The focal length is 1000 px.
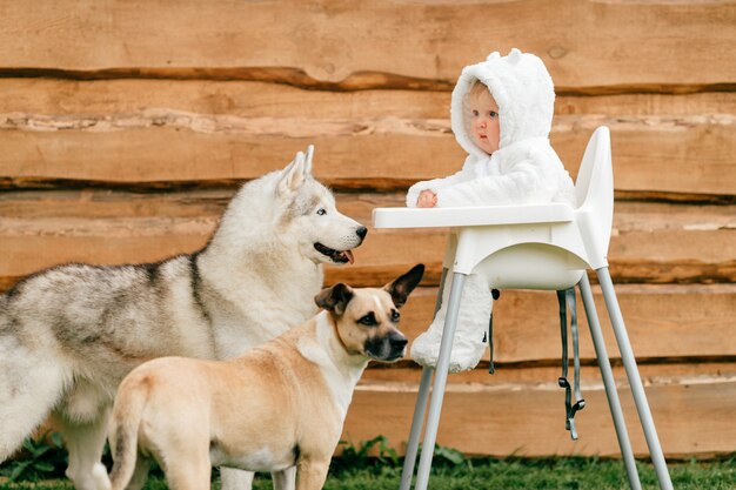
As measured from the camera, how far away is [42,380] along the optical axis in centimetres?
407

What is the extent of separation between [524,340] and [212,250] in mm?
1706

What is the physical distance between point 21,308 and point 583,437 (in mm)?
2791

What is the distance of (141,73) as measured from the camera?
15.9ft

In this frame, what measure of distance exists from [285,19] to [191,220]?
1.08 m

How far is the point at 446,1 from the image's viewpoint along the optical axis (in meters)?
4.92

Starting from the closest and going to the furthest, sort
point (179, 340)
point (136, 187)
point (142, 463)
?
point (142, 463) < point (179, 340) < point (136, 187)

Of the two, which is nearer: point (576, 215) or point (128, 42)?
point (576, 215)

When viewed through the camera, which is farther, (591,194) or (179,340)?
(179,340)

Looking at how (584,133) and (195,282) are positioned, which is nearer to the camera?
(195,282)

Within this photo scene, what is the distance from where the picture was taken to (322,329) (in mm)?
3576

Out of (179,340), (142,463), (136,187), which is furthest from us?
(136,187)

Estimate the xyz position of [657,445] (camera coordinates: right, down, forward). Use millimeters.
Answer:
(958, 665, 3312)

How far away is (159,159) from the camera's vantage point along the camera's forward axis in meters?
4.85

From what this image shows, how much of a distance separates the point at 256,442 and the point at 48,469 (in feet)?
6.59

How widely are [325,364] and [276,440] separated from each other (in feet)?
1.06

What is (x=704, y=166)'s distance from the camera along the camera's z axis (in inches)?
199

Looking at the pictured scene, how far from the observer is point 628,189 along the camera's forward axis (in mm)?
5039

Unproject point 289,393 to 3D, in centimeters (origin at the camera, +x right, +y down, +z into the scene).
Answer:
(-27, 51, 342)

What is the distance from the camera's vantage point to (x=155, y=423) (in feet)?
9.95

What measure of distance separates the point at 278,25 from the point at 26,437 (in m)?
2.22

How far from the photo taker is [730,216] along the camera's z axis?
16.8 ft

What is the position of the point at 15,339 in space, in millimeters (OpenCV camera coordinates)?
(-1439, 384, 4094)
